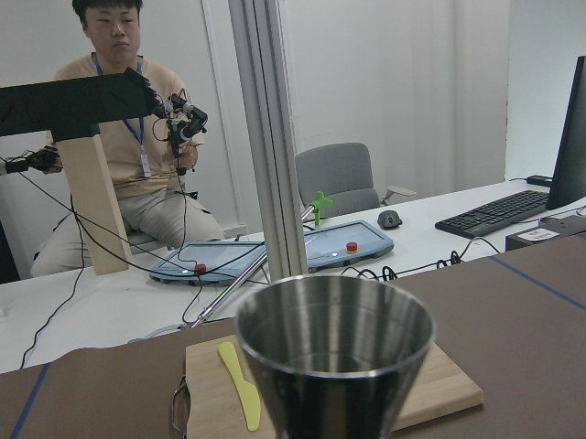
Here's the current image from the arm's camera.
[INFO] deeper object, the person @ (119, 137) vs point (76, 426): The person @ (119, 137).
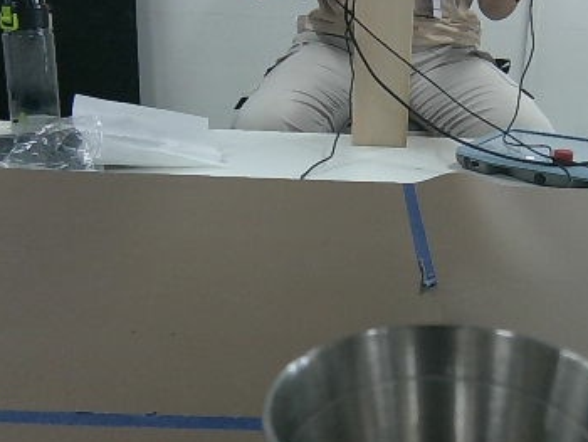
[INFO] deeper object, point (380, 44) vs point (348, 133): Point (348, 133).
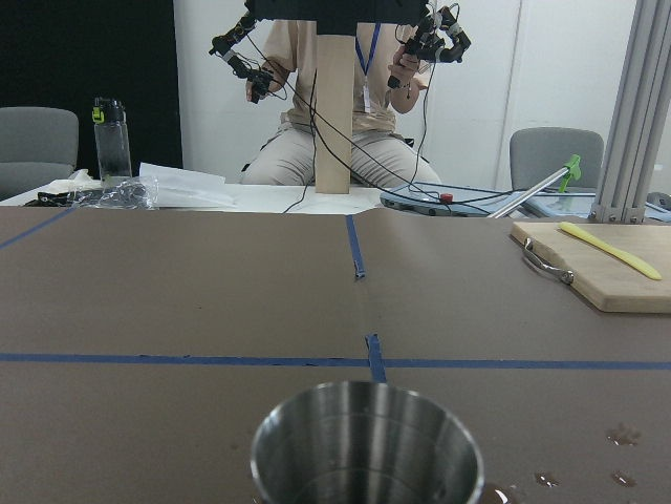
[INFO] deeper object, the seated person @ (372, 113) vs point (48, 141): Point (48, 141).
